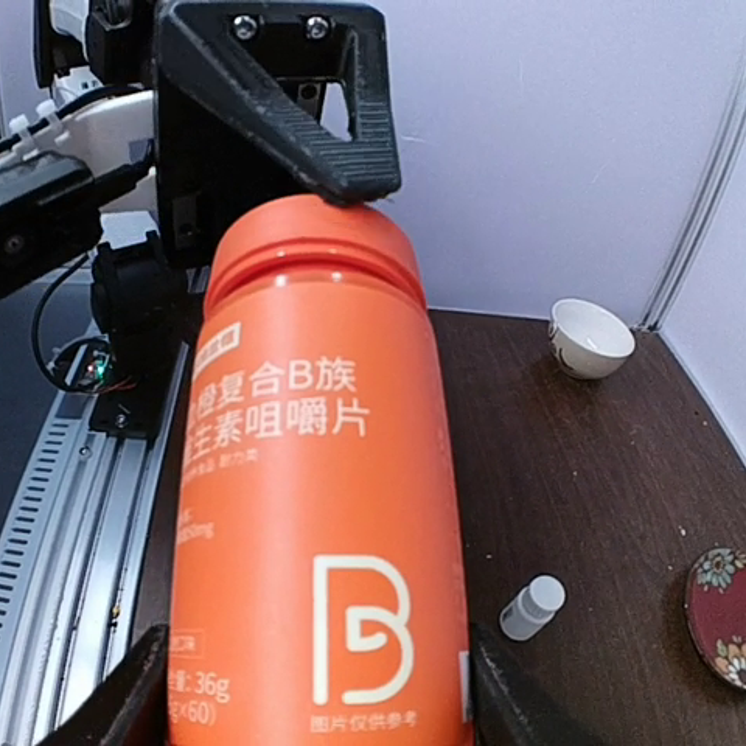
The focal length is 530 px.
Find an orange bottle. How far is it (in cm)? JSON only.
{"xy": [320, 614], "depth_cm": 6.3}
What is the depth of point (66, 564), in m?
0.371
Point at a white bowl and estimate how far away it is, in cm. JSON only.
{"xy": [583, 322], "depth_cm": 62.8}
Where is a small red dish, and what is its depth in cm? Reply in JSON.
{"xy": [739, 610], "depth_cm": 35.8}
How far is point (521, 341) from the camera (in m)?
0.660
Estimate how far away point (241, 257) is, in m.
0.099
